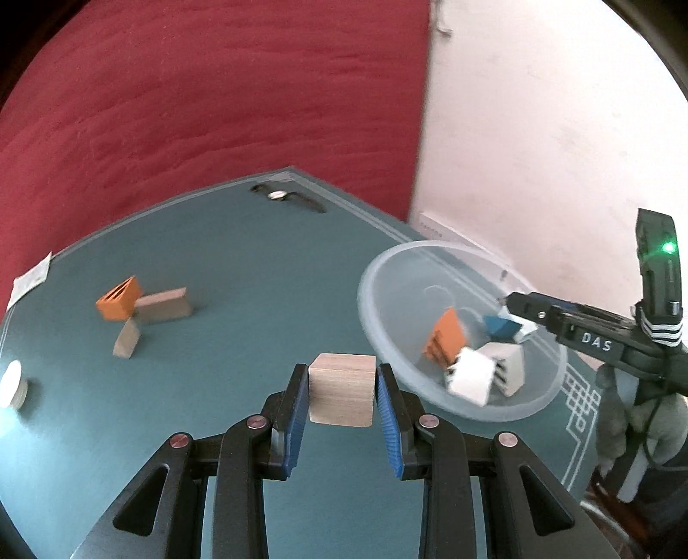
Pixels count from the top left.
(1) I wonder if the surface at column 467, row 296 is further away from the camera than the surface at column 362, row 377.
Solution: Yep
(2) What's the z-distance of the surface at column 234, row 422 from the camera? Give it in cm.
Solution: Depth: 16.9 cm.
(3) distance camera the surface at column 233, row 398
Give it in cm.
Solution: Depth: 18.3 cm.
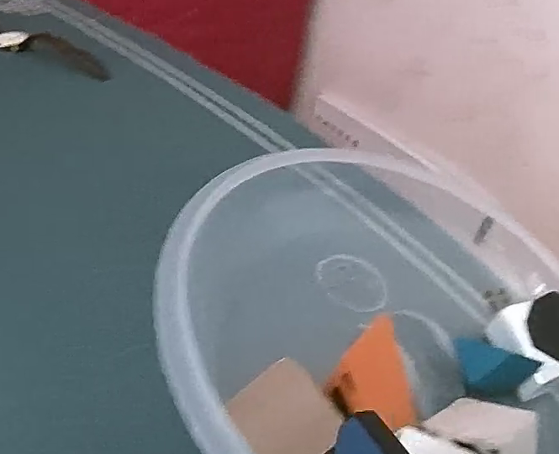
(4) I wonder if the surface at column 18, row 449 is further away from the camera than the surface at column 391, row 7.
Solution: Nope
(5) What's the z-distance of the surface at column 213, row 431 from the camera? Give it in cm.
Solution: Depth: 13.7 cm.
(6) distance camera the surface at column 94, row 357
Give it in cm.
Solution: Depth: 17.9 cm.
